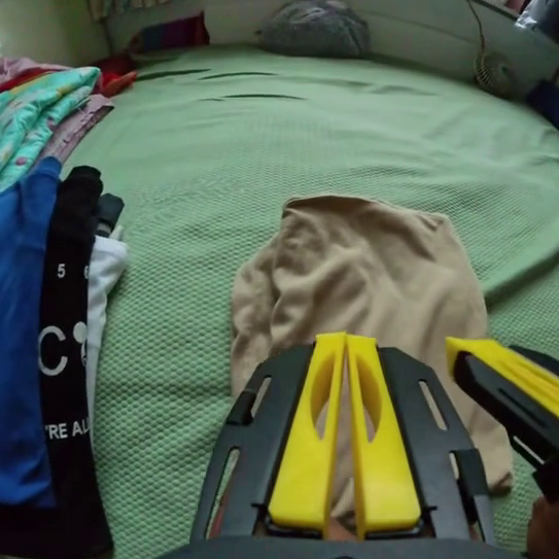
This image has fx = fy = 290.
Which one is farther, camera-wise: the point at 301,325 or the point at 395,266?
The point at 395,266
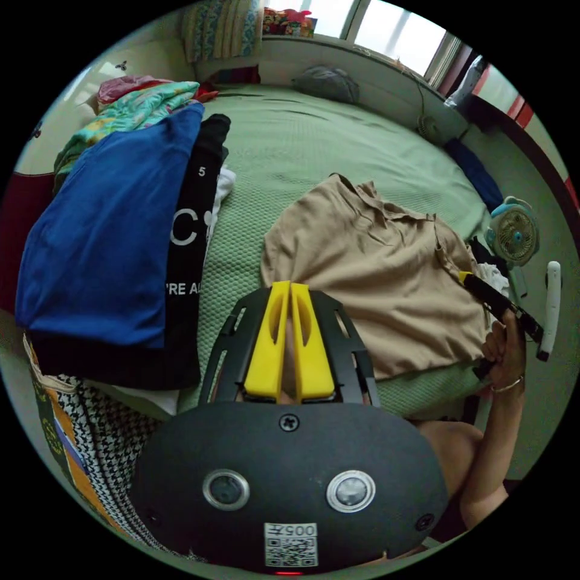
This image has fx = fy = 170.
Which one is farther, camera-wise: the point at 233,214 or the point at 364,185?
The point at 364,185
